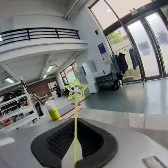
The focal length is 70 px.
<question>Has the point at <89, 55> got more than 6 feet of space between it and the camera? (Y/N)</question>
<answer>Y.</answer>
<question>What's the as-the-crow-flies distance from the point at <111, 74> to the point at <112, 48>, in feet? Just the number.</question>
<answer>3.9</answer>
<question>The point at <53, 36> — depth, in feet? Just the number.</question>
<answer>8.4</answer>
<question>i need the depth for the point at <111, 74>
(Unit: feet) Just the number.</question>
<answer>9.8</answer>
